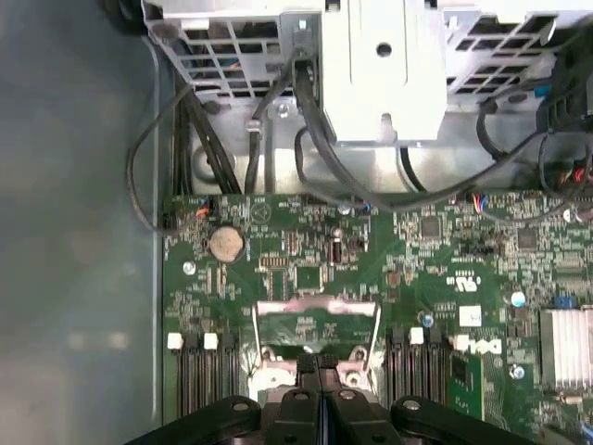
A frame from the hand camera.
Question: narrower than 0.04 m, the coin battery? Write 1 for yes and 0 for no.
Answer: 1

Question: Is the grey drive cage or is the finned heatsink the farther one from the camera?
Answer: The finned heatsink

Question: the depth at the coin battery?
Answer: About 0.217 m

